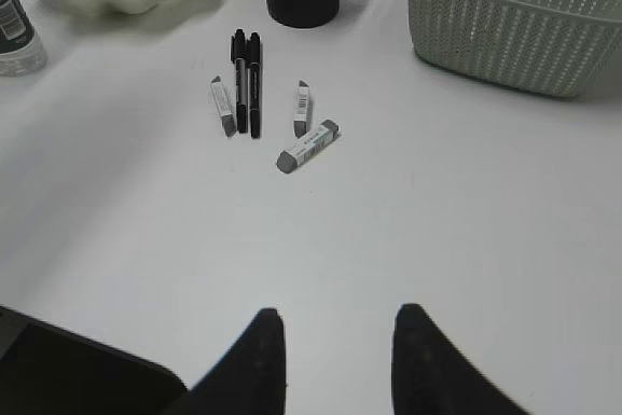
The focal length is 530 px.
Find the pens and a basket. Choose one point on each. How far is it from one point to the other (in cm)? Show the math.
Pens: at (254, 83), depth ≈ 48.1 cm
Basket: at (517, 43), depth ≈ 44.7 cm
Offset in the image plane ≈ 22.8 cm
Depth offset = 48.1 − 44.7 = 3.4 cm
Straight-line distance = √(offset in the image plane² + depth offset²) = √(22.8² + 3.4²) = 23.1 cm
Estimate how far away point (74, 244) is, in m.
0.389
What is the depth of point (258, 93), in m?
0.476
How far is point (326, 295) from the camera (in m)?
0.367
